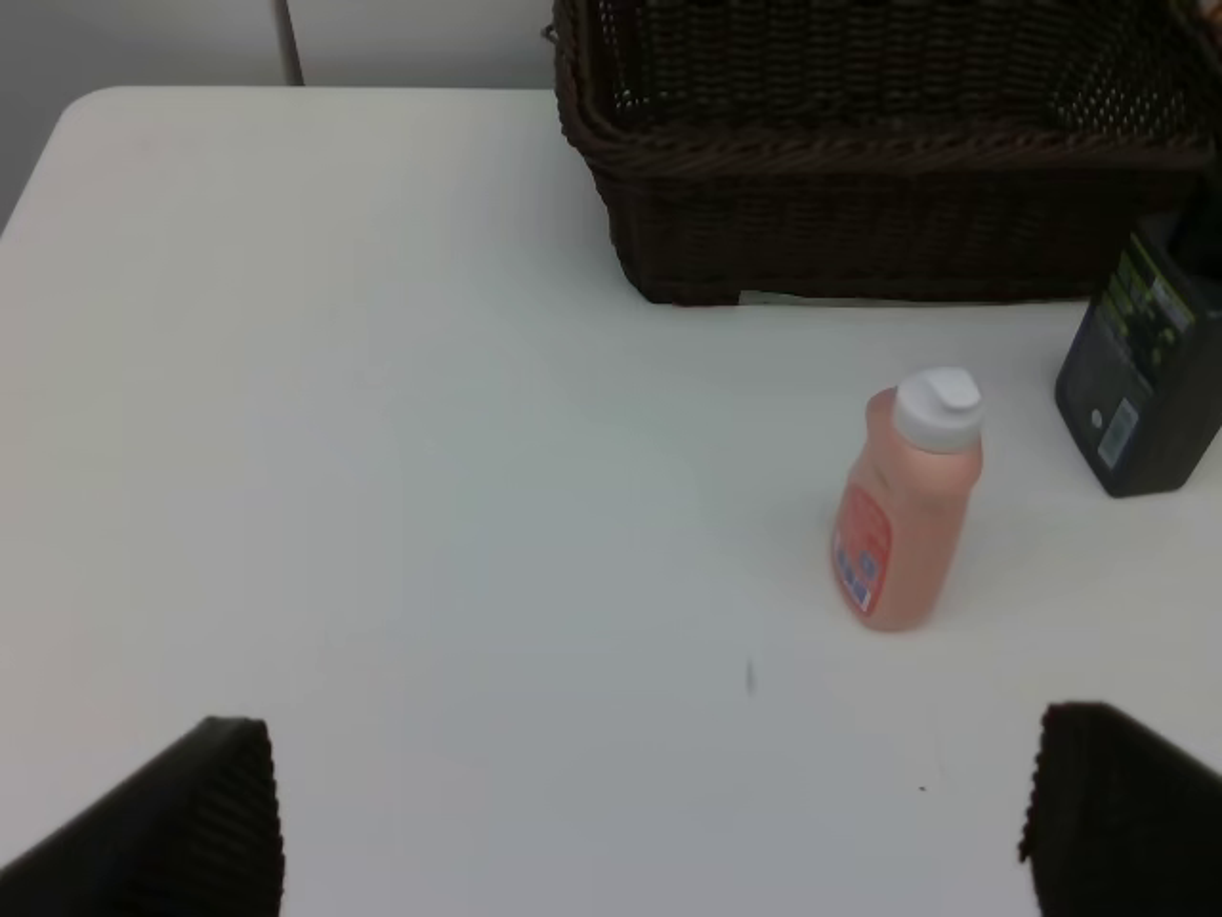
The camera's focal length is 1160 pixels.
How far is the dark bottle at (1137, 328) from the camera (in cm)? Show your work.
Real size ≈ 11.0 cm
Endpoints: (1137, 228), (1137, 495)
Size in the image = 495 − 228 = 267 px
Distance from the camera = focal length × real size ÷ size in the image = 1160 × 11.0 ÷ 267 = 47.8 cm
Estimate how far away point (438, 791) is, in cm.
39.6
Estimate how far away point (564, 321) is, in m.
0.551
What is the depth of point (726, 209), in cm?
50.6
